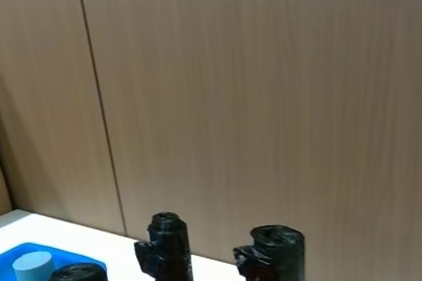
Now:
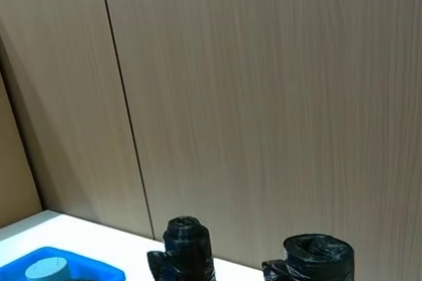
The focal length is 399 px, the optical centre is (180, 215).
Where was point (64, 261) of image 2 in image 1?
[48, 254]
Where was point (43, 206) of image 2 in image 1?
[13, 206]
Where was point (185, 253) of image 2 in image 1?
[167, 242]
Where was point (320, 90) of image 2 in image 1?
[277, 105]
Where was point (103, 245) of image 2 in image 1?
[77, 241]
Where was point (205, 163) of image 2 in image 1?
[176, 165]
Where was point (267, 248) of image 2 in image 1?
[231, 241]
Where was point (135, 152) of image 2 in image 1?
[109, 154]
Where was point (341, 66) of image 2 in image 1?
[295, 86]
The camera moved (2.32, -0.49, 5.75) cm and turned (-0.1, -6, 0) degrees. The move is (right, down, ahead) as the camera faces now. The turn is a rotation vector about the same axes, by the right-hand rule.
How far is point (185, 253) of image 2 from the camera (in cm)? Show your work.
Same point in image 1: (167, 242)
Lens distortion: small
Corrected for the turn = (167, 242) rotated by (0.1, 6, 0) degrees = (209, 241)
Parallax in x = 209 - 185 = 24 px
Pixels from centre = 209 - 180 = 29 px
Depth = (focal length · move right - pixels from centre · move ahead) / parallax = (399 · 2.32 - 29 · 5.75) / 24 = (925.68 - 166.75) / 24 = 758.93 / 24 = 31.6 cm
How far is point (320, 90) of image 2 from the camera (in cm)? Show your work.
Same point in image 1: (277, 105)
Lens distortion: small
Corrected for the turn = (277, 105) rotated by (0.1, 6, 0) degrees = (323, 101)
Parallax in y = 101 - 90 = 11 px
Pixels from centre = 101 - 215 = -114 px
Depth = (focal length · move down - pixels from centre · move ahead) / parallax = (399 · (-0.49) - (-114) · 5.75) / 11 = (-195.51 - (-655.5)) / 11 = 459.99 / 11 = 41.8 cm
